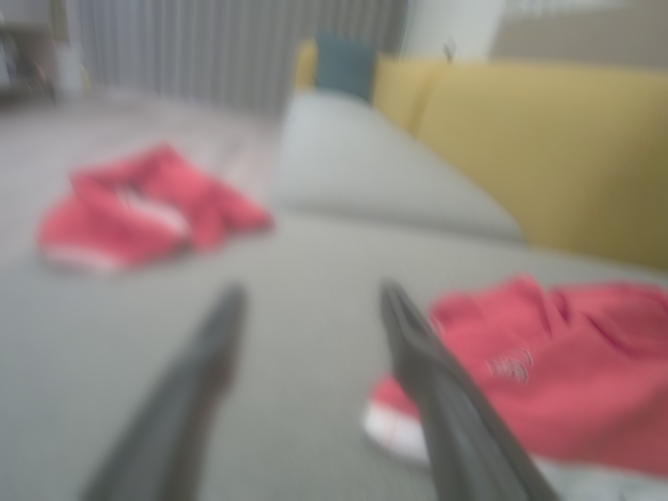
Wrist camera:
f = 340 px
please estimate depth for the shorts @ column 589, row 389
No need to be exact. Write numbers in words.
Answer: two hundred thirty-five millimetres
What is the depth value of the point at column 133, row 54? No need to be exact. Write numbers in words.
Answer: three thousand two hundred ten millimetres
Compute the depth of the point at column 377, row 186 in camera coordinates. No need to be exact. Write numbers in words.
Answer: seven hundred thirty-seven millimetres
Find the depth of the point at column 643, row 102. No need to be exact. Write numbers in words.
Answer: six hundred twenty millimetres
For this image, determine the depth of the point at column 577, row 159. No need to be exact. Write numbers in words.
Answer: seven hundred eight millimetres
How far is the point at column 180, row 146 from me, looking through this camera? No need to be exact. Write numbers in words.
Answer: one thousand nine hundred thirty-five millimetres
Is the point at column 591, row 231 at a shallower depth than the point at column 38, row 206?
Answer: yes
